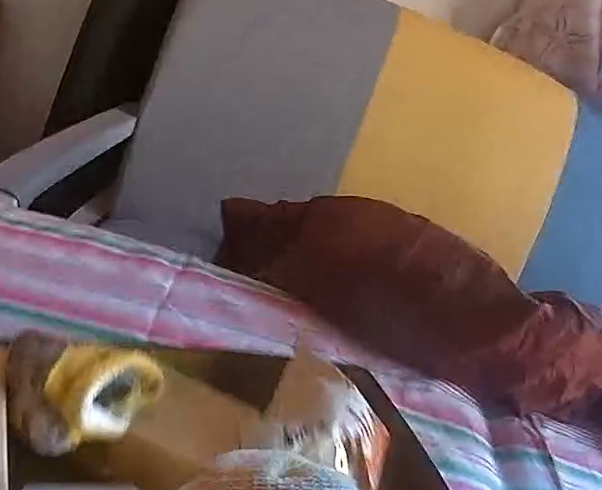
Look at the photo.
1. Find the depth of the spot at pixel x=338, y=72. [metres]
Approximately 0.982 metres.
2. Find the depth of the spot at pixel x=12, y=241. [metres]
Approximately 0.449 metres.
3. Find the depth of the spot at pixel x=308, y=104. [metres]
Approximately 0.986 metres.
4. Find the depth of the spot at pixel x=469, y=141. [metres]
Approximately 0.995 metres.
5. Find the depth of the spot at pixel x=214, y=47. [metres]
Approximately 0.976 metres.
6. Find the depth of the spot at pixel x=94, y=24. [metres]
Approximately 1.020 metres.
